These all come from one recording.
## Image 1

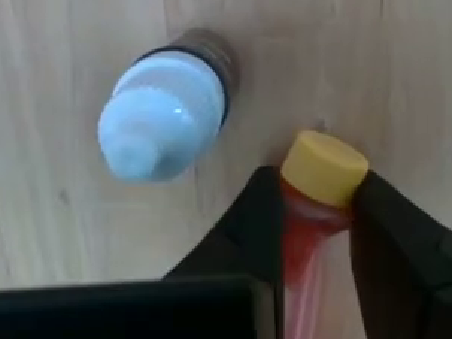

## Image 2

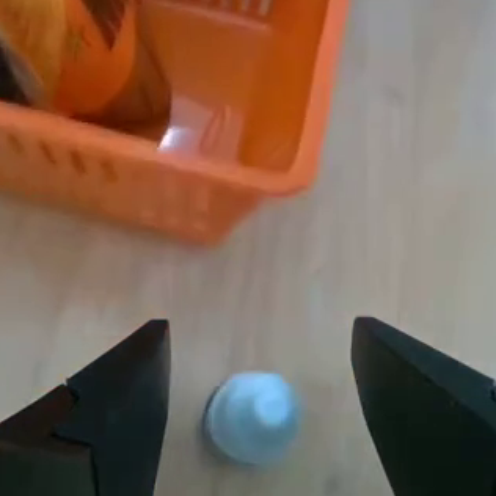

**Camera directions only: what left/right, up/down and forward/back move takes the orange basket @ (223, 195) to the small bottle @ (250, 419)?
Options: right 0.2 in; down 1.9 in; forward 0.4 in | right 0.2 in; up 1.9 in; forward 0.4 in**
right 0.2 in; down 1.9 in; forward 0.4 in

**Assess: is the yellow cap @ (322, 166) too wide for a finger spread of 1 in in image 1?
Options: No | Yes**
No

